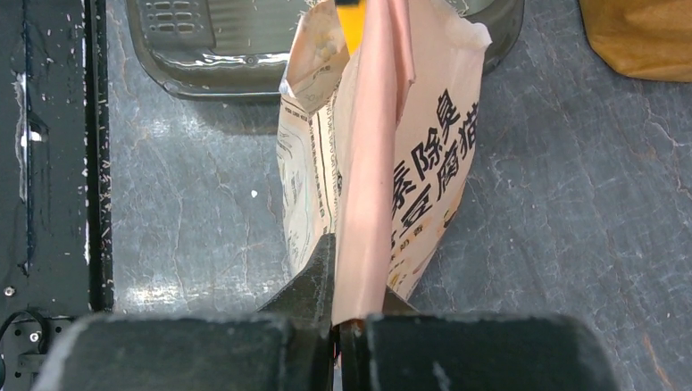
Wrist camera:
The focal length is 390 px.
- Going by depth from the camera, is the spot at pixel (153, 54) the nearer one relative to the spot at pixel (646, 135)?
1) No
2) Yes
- 2
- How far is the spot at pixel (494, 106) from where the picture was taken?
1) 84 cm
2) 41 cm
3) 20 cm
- 2
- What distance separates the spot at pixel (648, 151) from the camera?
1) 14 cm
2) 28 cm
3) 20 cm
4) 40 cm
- 4
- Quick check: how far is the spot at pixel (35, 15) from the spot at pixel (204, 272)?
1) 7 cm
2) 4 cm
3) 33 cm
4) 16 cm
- 3
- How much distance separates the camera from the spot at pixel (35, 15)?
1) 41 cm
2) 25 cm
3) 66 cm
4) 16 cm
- 1
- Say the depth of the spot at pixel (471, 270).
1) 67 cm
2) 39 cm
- 2
